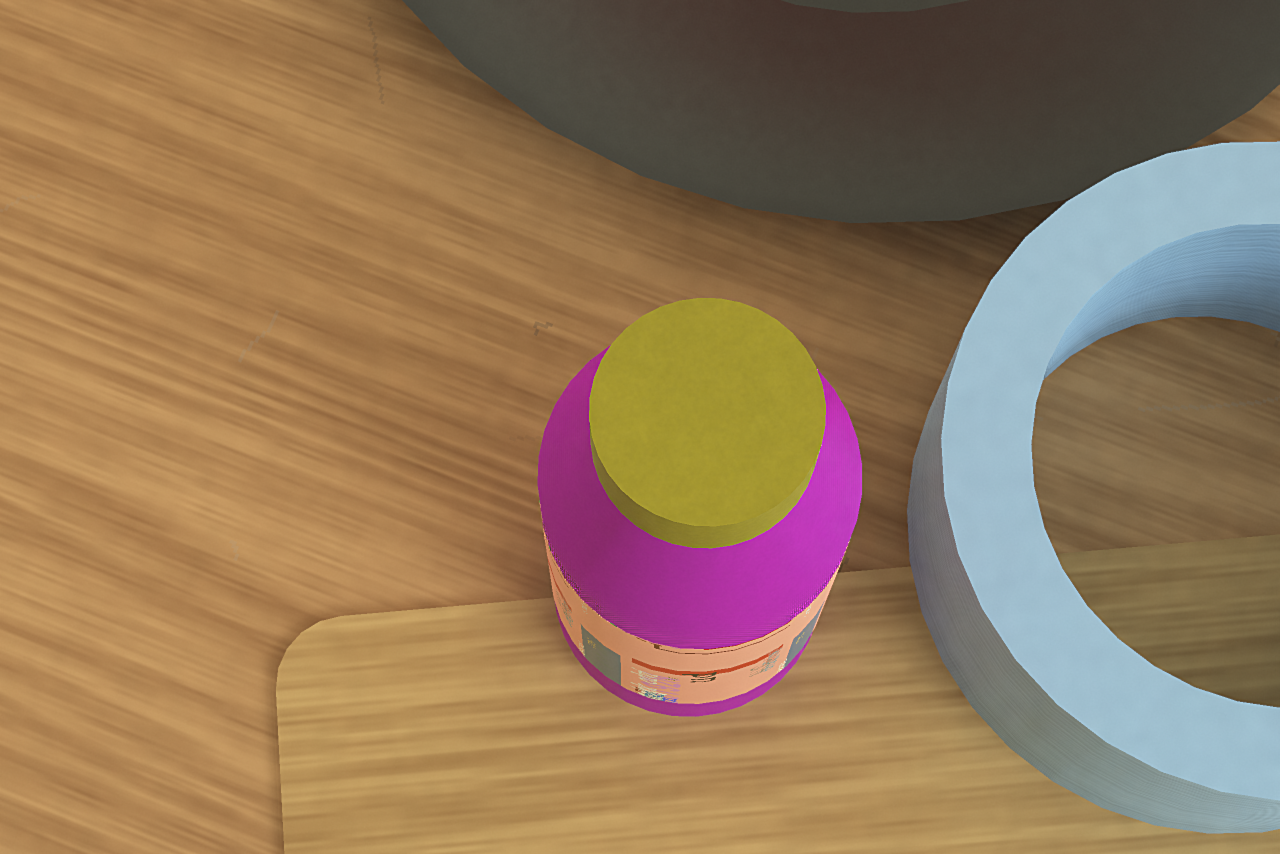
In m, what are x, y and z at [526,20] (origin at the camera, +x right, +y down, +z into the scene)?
(-0.020, -0.071, 0.433)

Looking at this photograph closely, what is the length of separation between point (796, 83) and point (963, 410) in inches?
3.27

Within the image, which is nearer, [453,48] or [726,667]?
[726,667]

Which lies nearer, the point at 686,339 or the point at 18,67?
the point at 686,339

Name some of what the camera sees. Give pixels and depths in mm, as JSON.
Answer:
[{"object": "bottle", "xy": [696, 506], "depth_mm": 311}]

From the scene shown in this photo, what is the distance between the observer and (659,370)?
0.315 meters

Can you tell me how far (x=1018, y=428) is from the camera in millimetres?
379

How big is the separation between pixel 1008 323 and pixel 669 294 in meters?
0.074

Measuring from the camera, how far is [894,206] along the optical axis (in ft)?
1.381

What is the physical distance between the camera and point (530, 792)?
412mm

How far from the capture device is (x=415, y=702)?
1.364 ft

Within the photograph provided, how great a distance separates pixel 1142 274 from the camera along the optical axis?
0.399m

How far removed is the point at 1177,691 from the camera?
368 millimetres

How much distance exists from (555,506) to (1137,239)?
10.8cm

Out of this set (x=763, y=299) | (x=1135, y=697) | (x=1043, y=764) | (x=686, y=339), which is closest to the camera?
(x=686, y=339)

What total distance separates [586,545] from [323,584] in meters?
0.098

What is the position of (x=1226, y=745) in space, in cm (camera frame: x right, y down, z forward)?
(8.6, 4.7, 36.6)

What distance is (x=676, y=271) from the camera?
0.437m
